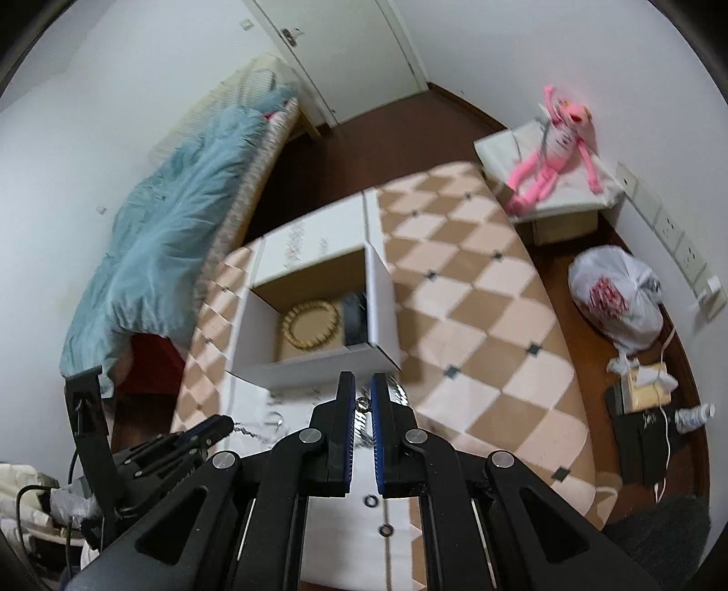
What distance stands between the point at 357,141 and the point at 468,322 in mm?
1837

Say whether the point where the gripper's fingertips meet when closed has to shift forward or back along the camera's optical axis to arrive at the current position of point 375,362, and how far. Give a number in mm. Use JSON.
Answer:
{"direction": "forward", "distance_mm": 127}

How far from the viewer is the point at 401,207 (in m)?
0.41

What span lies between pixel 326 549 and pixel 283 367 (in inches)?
7.85

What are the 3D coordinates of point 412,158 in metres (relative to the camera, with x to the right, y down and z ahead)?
(0.265, -0.780, 1.289)

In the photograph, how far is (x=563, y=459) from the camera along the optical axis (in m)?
0.17

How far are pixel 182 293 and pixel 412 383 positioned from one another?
1.715 ft

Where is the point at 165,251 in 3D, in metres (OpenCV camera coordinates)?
(-0.447, -0.134, 0.518)

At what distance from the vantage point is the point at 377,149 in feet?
4.90

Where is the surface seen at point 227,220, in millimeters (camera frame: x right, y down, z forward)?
(-399, -264, 737)

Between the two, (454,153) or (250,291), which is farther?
(454,153)

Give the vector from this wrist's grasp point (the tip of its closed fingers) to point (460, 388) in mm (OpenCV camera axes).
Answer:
(91, 37, 114)

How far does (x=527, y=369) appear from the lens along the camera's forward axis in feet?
0.73

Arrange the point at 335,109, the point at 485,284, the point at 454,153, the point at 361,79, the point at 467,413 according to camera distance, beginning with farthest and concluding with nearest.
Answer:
the point at 335,109 → the point at 361,79 → the point at 454,153 → the point at 485,284 → the point at 467,413

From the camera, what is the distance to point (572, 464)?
0.520ft

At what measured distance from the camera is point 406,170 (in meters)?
1.25

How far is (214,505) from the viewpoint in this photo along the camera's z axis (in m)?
0.04

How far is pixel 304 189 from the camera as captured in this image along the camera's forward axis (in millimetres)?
1594

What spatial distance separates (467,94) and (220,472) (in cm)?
188.4

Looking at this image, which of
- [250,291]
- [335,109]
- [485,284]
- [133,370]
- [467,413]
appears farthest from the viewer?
[335,109]

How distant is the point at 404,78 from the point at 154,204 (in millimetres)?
2154

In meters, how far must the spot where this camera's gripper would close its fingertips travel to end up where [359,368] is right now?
0.14

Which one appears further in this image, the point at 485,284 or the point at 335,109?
the point at 335,109

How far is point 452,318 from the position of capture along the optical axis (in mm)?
283

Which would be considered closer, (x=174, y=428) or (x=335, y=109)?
(x=174, y=428)

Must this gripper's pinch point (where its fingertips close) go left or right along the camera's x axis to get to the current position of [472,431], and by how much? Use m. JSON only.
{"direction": "right", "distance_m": 0.097}

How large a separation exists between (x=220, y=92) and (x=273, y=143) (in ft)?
3.99
